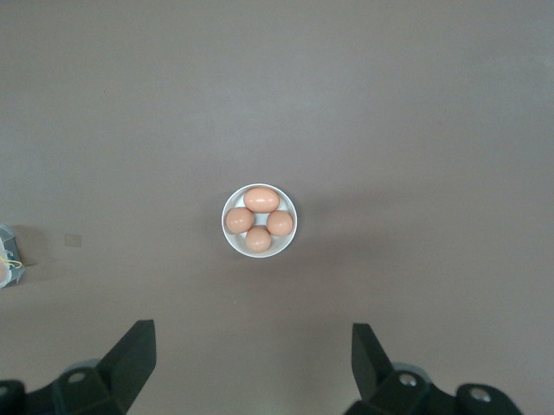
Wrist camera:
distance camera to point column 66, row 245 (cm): 58.5
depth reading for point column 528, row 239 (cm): 57.0
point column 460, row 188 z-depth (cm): 56.0
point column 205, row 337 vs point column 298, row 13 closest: point column 298, row 13
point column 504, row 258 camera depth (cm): 57.5
